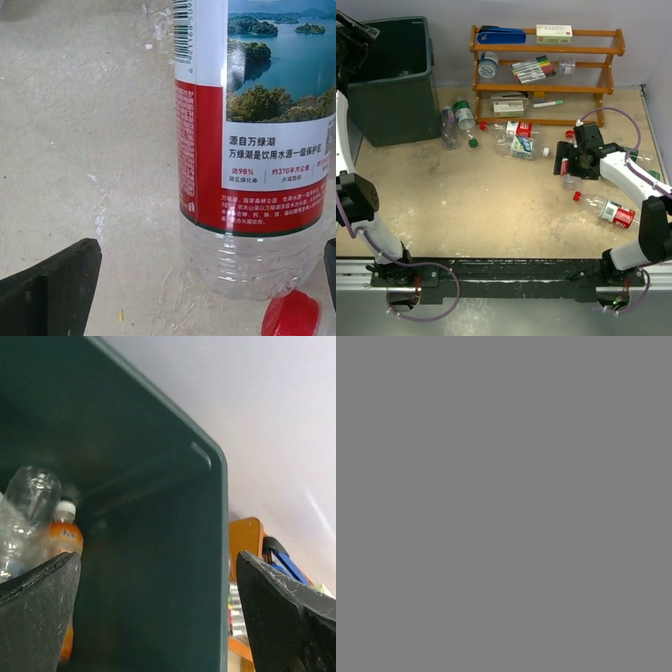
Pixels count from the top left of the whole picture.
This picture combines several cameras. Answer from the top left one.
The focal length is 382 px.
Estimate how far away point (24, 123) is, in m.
0.207
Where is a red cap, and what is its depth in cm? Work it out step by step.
Location: (289, 325)
Endpoints: (266, 312), (315, 331)
Apparent span = sqrt((315 - 266)**2 + (331 - 312)**2) = 53 px
Physical span ~ 2.6 cm
Depth = focal length * physical span / apparent span = 382 * 2.6 / 53 = 18.7 cm
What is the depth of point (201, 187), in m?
0.141
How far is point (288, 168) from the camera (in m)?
0.133
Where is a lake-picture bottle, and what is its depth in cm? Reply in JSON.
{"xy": [258, 121], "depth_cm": 12.6}
